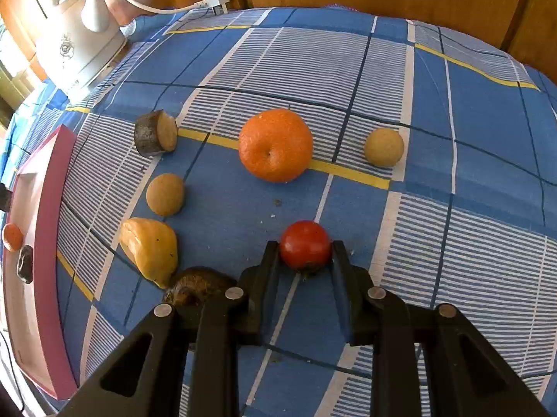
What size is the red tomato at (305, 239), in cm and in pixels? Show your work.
True size ≈ 2.5 cm
Edges: (302, 272), (308, 220)
Apparent size = √((308 − 302)² + (272 − 220)²) = 52 px
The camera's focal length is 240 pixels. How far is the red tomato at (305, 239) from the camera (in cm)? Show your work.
Depth = focal length × true size ÷ apparent size = 240 × 2.5 ÷ 52 = 11.5 cm
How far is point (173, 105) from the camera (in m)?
0.183
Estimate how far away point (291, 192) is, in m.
0.141
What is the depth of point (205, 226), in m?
0.135
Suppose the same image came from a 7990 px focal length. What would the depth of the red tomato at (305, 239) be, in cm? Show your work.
Depth = focal length × true size ÷ apparent size = 7990 × 2.5 ÷ 52 = 384.1 cm
